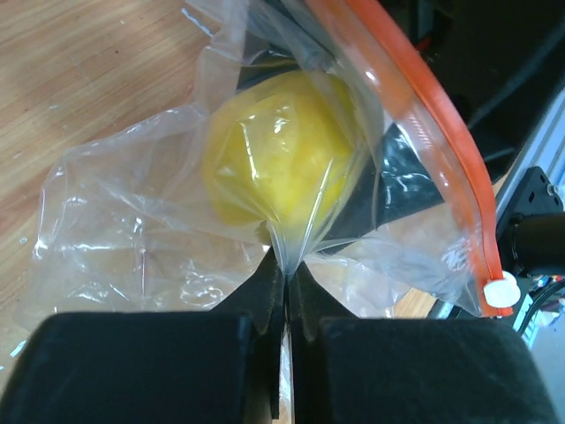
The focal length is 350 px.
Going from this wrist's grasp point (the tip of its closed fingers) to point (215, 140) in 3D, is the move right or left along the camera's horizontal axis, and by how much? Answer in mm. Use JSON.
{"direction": "left", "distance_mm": 25}

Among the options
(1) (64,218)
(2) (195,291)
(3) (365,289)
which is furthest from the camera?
(3) (365,289)

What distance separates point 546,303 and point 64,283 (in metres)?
0.46

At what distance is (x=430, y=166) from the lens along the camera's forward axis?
93 mm

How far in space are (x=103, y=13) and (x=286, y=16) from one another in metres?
0.15

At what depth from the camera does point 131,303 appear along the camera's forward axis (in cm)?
19.6

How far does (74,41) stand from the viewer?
19.9 cm

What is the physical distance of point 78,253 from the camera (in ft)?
0.62

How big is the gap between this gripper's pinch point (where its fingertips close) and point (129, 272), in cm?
10.4

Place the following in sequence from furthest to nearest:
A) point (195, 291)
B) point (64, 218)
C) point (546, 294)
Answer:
point (546, 294), point (195, 291), point (64, 218)

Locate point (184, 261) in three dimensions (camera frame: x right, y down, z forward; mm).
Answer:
(-63, 29, 211)

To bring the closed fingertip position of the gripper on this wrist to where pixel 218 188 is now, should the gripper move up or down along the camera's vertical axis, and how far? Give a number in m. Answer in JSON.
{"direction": "up", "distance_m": 0.028}

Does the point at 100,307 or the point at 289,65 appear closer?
the point at 289,65

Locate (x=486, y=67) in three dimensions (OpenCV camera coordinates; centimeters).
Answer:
(4.4, -3.3, 7.5)

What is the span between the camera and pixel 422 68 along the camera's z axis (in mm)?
77

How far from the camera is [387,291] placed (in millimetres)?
275

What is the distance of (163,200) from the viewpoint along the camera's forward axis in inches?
8.20

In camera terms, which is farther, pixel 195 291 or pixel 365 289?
pixel 365 289

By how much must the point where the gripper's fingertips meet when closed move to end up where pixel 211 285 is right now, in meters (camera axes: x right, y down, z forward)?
(-0.047, 0.026, 0.067)

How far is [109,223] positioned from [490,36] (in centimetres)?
19.6

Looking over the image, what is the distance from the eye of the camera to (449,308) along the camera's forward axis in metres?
0.32

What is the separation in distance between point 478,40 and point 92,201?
0.645 feet

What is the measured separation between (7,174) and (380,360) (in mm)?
216

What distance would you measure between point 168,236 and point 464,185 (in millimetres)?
167

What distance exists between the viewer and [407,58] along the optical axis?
76 mm

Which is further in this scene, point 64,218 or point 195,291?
point 195,291

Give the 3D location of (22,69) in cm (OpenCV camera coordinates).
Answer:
(-14.5, -7.9, 18.6)
